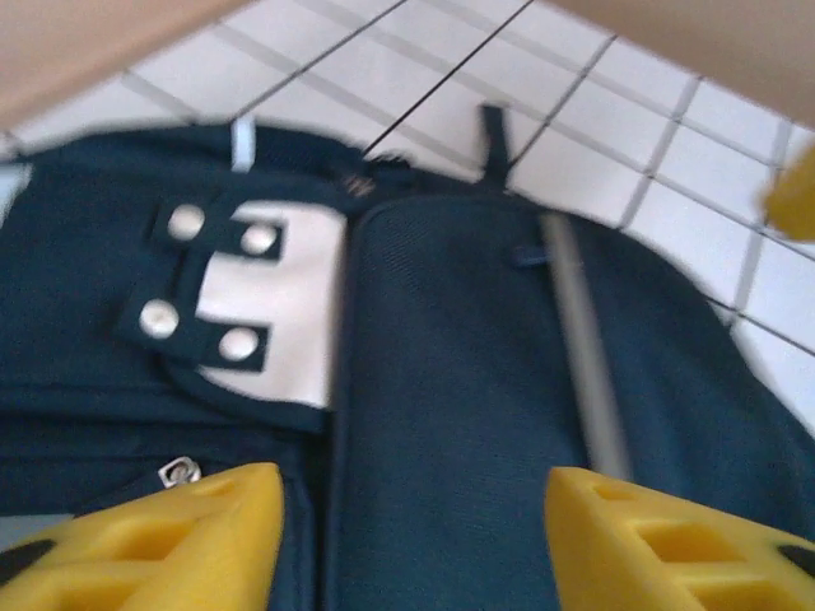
If you want to line up with the bag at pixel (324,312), is it a left or a right move? Answer: I'm going with left.
Along the gripper's pointing direction, would the bag lie beyond a 30 cm advance? True or false? Answer: false
